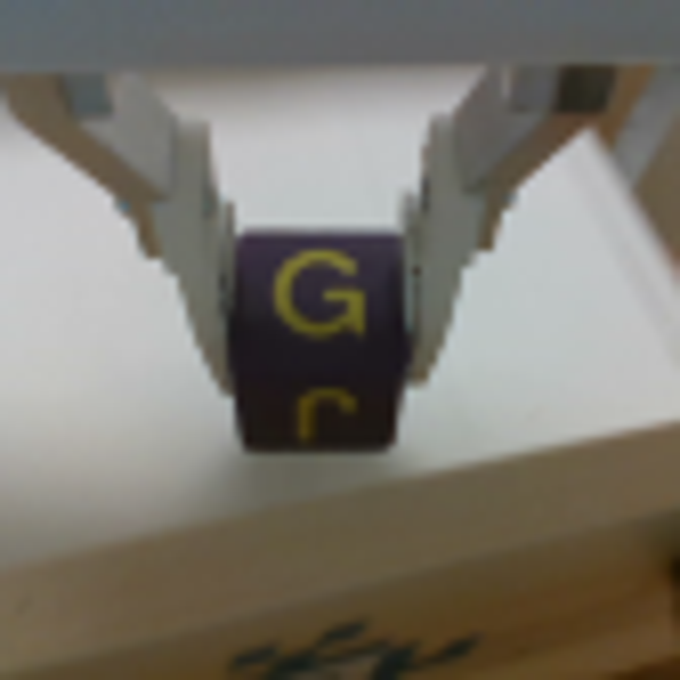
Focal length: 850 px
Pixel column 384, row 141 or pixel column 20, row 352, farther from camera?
Pixel column 384, row 141

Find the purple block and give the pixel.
column 327, row 335

